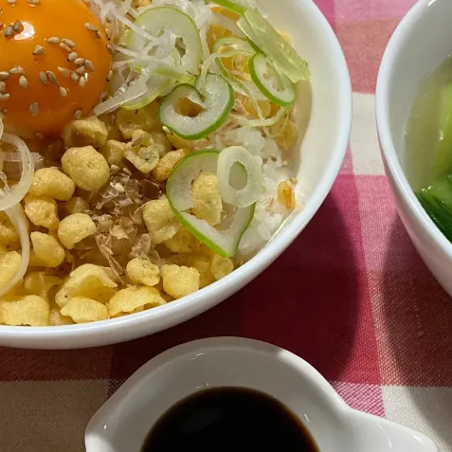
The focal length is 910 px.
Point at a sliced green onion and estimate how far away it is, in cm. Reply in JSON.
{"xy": [184, 204], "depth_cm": 22.7}
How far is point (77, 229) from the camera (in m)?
0.221
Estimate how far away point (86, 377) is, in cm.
23.4
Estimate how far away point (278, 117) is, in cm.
24.8
